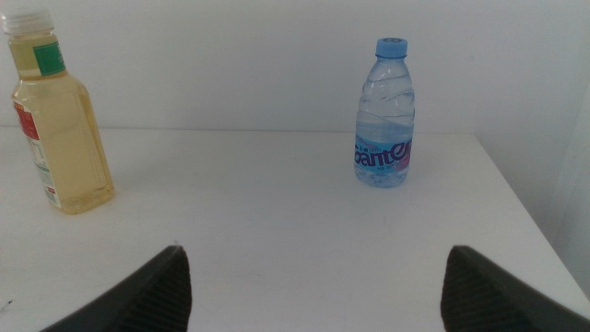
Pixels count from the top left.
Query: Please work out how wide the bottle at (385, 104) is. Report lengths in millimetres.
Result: 59mm
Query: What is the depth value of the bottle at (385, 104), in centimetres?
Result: 44.1cm
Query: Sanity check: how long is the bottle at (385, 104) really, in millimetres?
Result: 163mm
